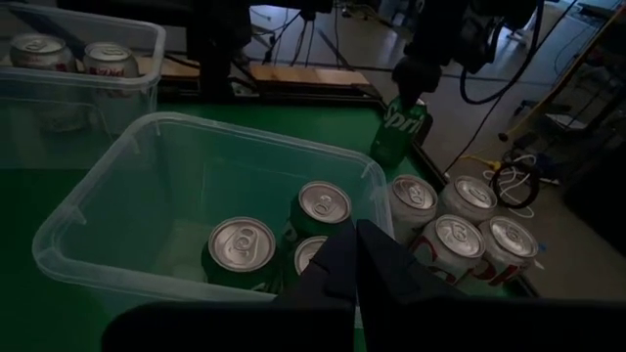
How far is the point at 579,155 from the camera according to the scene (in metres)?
2.493

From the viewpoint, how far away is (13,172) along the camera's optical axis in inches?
15.65

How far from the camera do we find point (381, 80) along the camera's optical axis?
9.287ft

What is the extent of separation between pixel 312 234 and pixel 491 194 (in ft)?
0.798

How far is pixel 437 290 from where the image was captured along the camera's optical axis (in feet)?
0.195

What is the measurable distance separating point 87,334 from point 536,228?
7.207 feet

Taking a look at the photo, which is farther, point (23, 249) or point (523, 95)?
point (523, 95)

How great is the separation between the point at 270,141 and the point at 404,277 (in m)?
0.282

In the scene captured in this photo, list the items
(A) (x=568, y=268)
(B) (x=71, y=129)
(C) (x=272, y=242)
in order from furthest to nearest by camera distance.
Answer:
(A) (x=568, y=268) → (B) (x=71, y=129) → (C) (x=272, y=242)

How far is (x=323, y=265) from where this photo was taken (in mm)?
71

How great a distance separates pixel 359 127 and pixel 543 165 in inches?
88.99

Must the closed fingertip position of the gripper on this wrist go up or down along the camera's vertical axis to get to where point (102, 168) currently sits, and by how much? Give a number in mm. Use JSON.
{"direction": "up", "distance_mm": 26}

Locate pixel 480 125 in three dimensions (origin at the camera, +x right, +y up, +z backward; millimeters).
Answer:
(1368, 430, -2622)

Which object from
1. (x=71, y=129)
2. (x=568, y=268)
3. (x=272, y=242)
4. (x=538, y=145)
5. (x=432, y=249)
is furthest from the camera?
(x=538, y=145)

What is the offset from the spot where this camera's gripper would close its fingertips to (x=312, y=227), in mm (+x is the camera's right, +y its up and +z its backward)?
(-13, -28, -193)

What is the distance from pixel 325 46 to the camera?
3066 mm

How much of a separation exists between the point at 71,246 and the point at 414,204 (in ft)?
1.007

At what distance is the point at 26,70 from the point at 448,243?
45.8 cm

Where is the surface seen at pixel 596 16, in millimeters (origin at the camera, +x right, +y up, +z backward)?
(2171, 1249, -2447)

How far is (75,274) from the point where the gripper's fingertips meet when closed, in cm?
17.8

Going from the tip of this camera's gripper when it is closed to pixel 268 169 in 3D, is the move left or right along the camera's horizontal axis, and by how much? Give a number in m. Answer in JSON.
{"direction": "left", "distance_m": 0.062}

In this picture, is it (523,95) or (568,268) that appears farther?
(523,95)

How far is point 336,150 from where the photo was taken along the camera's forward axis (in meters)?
0.344

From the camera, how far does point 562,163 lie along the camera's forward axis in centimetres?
239.6

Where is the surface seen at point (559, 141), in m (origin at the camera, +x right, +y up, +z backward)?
(2.068, 0.308, -2.668)

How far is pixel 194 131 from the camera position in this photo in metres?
0.327
